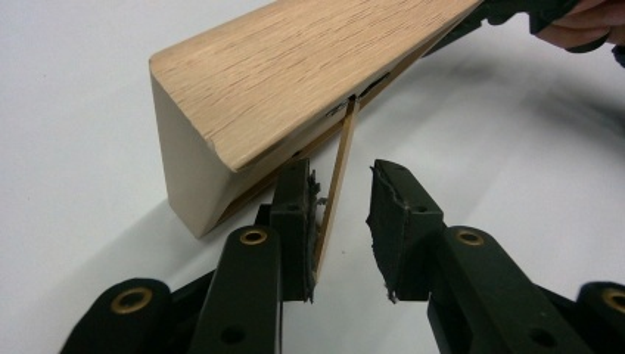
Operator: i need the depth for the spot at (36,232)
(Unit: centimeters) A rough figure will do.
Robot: 16 cm
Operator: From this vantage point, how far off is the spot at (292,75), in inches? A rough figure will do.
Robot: 3 in
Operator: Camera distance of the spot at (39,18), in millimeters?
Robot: 249 mm
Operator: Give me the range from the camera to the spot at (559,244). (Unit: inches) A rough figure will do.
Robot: 7 in
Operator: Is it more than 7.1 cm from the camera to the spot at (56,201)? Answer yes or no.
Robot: Yes
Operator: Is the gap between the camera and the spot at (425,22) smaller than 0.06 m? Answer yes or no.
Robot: No
